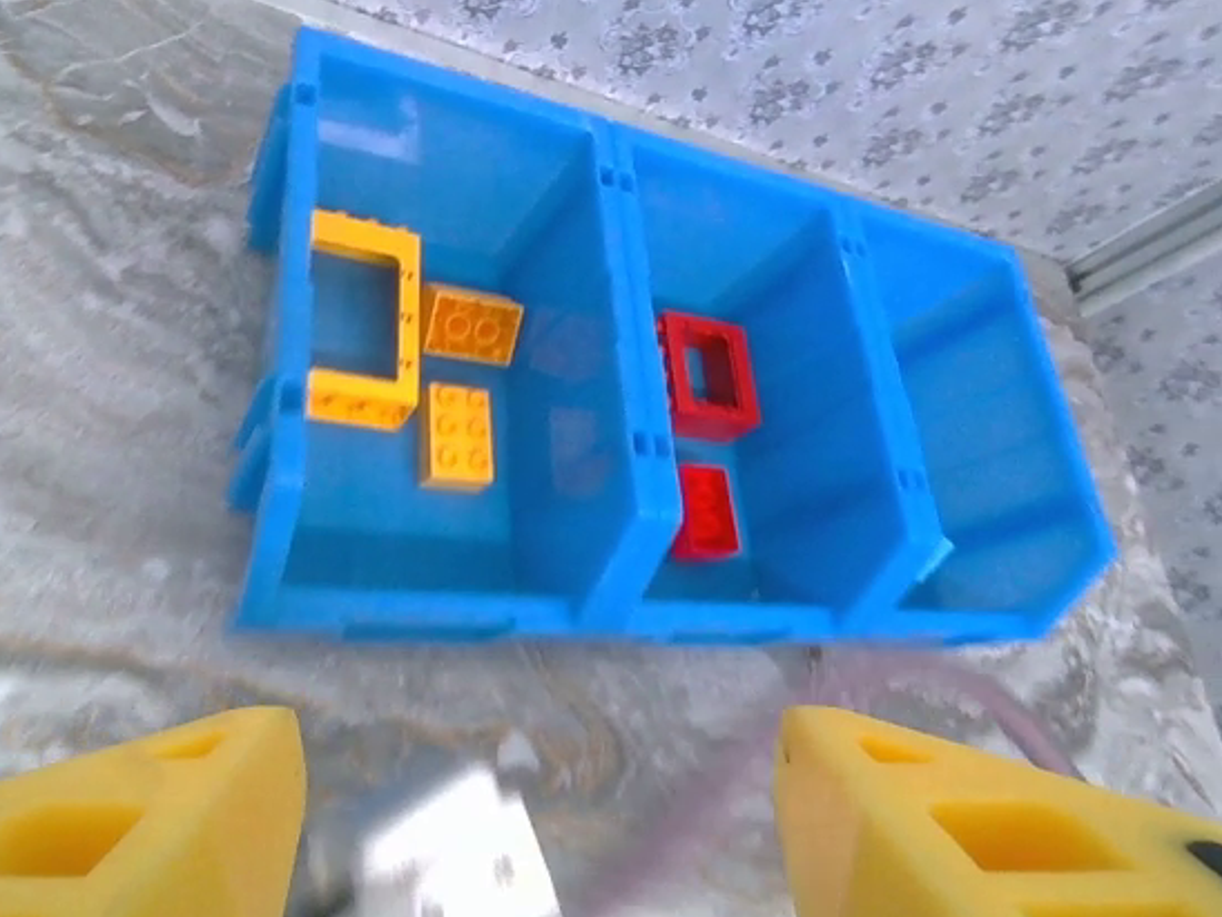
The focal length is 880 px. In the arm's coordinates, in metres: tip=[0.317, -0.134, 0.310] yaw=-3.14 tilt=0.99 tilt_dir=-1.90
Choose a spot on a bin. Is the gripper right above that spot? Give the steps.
Bin: pixel (449, 607)
Spot straight below the gripper: (190, 830)
Error right in the image ≈ 0.079 m
Error up in the image ≈ 0.083 m
Image right, in the arm's axes = (cos(yaw), sin(yaw)) = (cos(-3.14), sin(-3.14)) = (-1.000, -0.002)
Image up, in the arm's axes = (-sin(yaw), cos(yaw)) = (0.002, -1.000)
Move = error right * image right + error up * image up = 0.079 * (-1.000, -0.002) + 0.083 * (0.002, -1.000) = (-0.079, -0.083) m
New position = tip + move = (0.317, -0.134) + (-0.079, -0.083) = (0.238, -0.217) m
Distance to move = sqrt((-0.079)^2 + (-0.083)^2) = 0.115 m
Lined up (within 0.02 m)? 0.115 >= 0.02, so no
